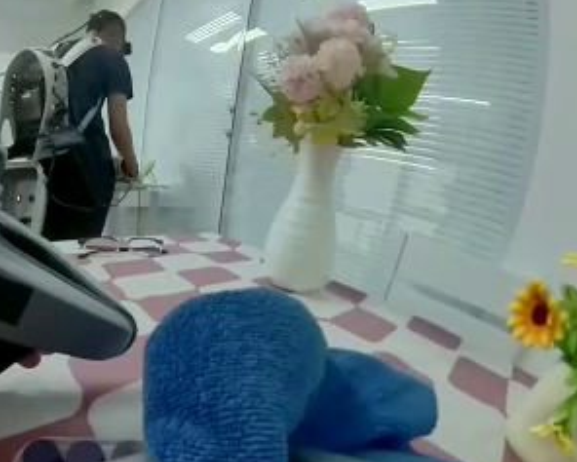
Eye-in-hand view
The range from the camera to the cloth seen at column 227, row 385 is 2.9 inches.
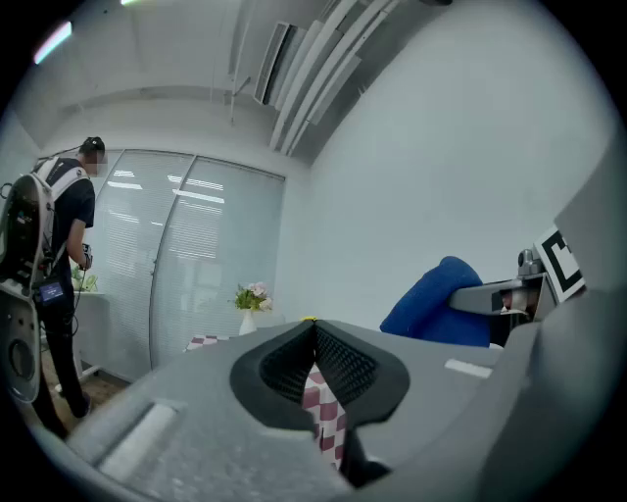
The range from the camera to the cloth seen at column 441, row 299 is 5.7 inches.
